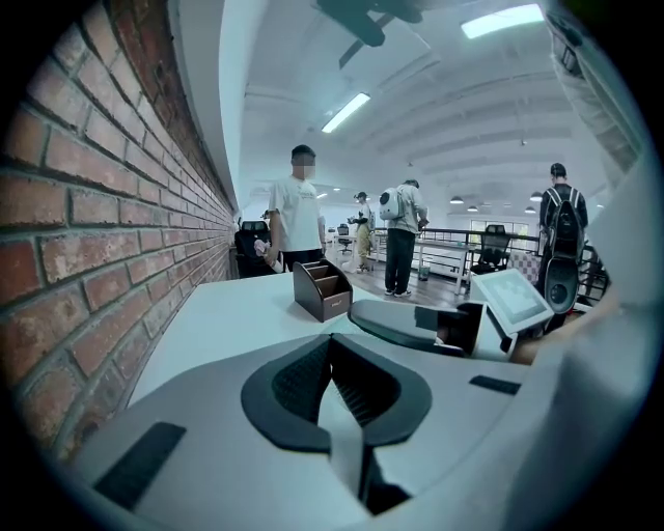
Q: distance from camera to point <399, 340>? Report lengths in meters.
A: I'd say 0.101 m.
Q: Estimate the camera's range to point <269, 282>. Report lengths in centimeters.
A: About 62.2 cm from the camera.
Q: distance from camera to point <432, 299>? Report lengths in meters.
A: 2.083 m, roughly.
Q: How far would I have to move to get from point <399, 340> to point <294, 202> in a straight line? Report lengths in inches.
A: Estimated: 46.7 in.
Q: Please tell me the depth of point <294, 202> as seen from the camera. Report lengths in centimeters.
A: Somewhere near 112.9 cm.
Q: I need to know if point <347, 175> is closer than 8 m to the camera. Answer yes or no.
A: yes
